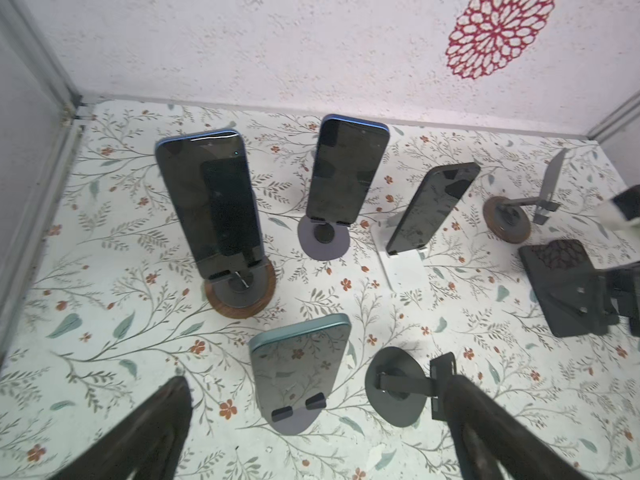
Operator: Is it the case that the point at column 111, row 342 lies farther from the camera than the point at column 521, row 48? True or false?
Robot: False.
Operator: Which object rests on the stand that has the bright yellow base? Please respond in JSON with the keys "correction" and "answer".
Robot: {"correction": "No stand with a bright yellow base is visible; the base of the light-coloured stand is white.", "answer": "A dark phone rests on the white stand."}
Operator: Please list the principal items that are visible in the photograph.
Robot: Phones, phone stands, floral-patterned surface, gripper fingers
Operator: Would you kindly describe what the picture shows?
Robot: The picture shows several phones propped on stands, along with some stands holding no phone, on a white surface decorated with a leafy floral pattern.
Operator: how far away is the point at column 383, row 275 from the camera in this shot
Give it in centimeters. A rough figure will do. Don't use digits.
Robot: Forty-one centimetres.
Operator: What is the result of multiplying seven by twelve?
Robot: Seven multiplied by twelve equals eighty-four.
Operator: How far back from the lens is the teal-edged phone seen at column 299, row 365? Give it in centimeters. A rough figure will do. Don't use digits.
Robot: Twenty-one centimetres.
